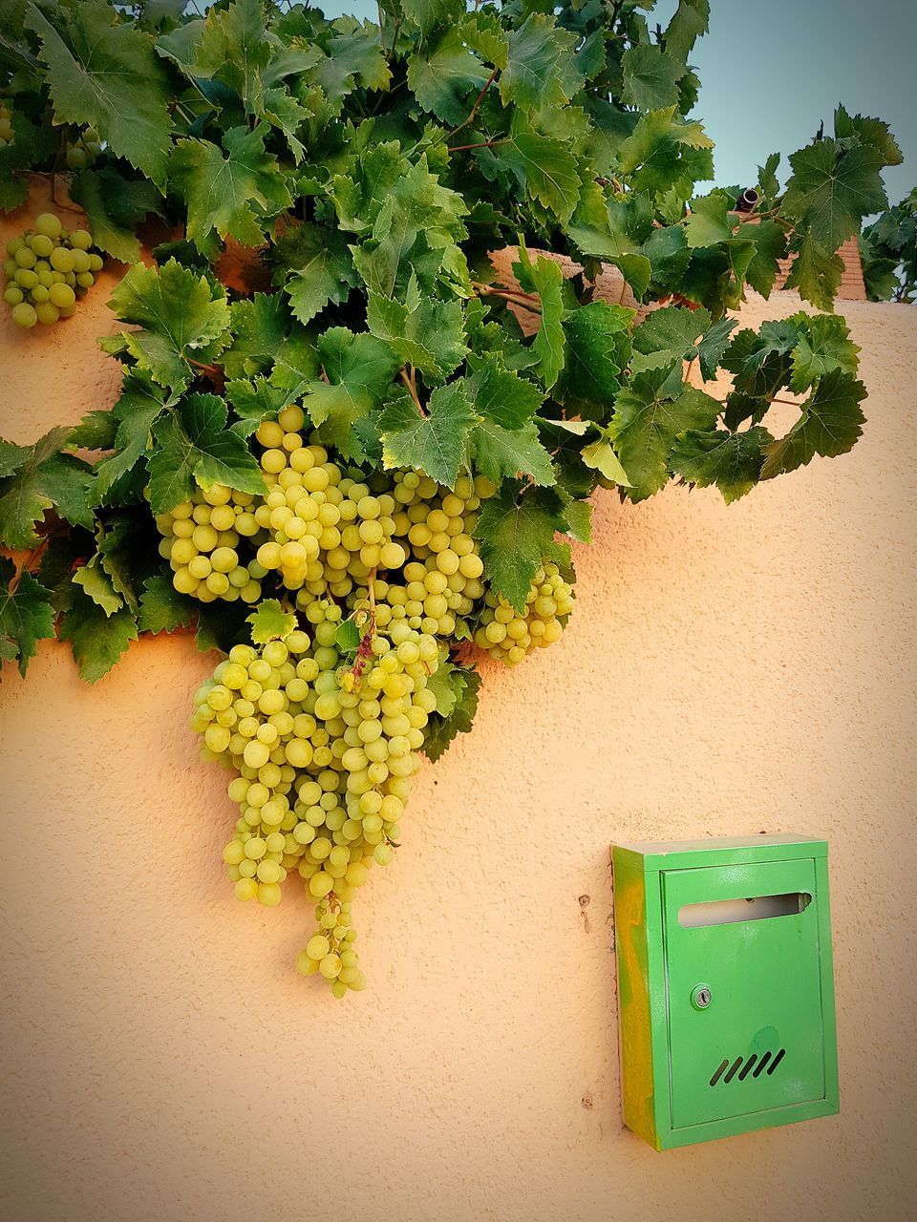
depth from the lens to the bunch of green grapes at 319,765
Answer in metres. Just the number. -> 0.759
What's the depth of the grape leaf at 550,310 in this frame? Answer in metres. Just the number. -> 0.767
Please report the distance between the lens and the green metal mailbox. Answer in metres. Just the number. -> 0.906
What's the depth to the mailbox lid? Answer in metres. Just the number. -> 0.913
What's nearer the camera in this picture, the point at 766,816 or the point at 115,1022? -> point at 115,1022
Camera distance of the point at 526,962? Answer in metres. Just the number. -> 0.922
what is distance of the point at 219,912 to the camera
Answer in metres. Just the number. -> 0.819
